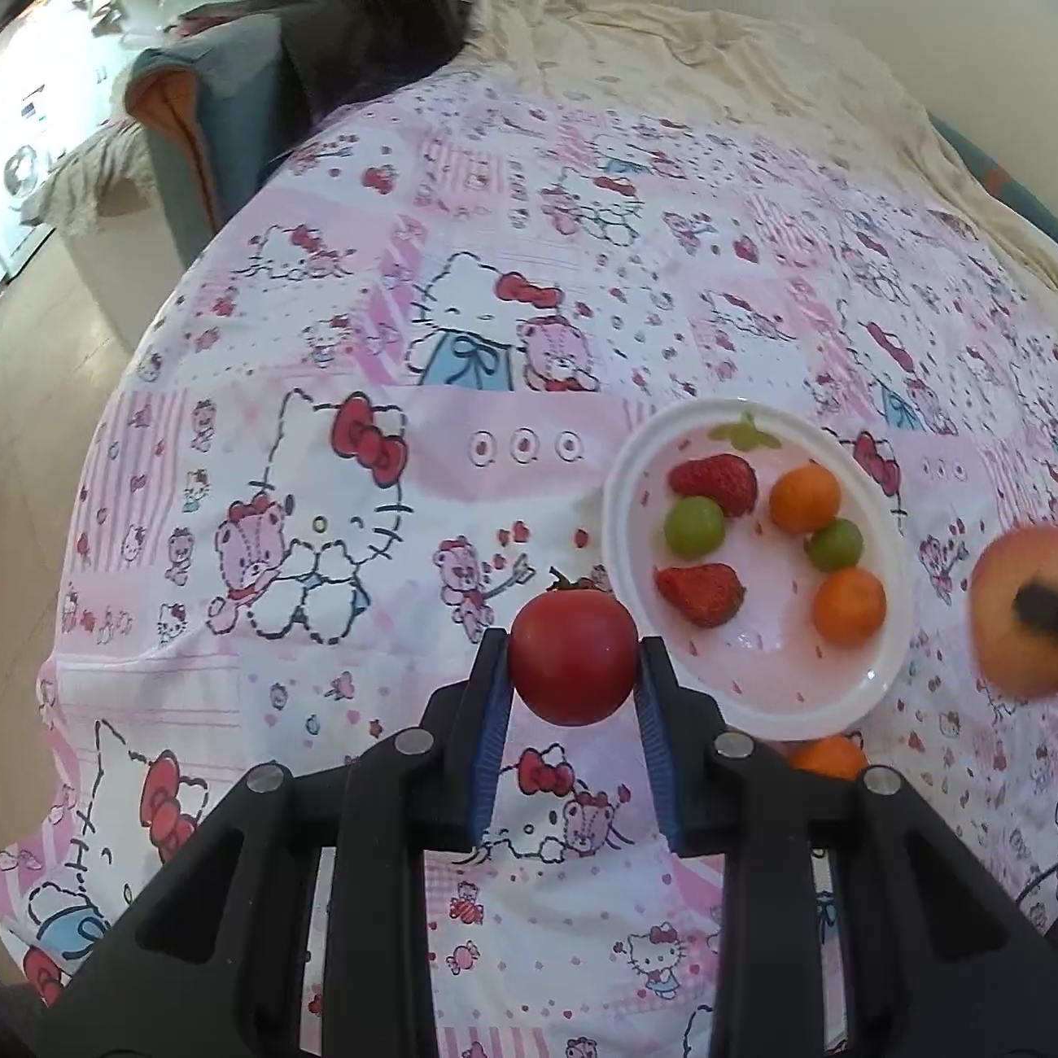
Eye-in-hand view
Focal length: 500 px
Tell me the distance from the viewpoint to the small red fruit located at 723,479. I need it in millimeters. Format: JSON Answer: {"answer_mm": 257}
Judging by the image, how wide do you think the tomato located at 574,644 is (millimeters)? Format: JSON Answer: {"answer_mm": 32}
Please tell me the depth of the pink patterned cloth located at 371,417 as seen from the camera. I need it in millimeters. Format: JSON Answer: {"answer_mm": 231}
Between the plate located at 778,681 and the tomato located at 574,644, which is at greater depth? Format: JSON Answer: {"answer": "plate"}
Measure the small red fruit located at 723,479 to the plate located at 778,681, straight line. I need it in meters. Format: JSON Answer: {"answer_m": 0.111}
